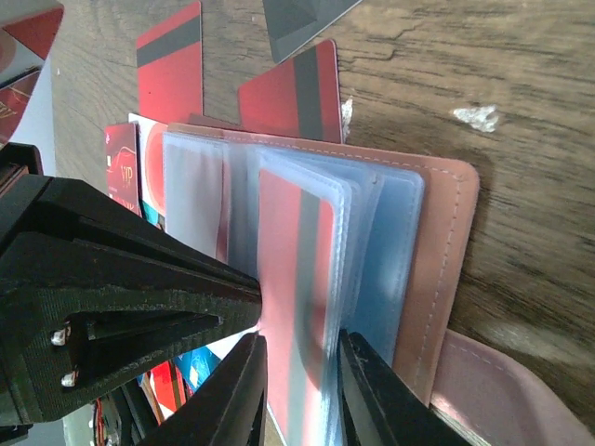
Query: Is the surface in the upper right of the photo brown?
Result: Yes, the surface in the upper right is brown.
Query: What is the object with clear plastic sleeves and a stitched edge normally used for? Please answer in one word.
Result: Storage
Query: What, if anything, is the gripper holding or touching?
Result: The gripper is touching the clear plastic sleeves of a card holder.
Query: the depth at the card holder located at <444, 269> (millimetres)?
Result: 84mm
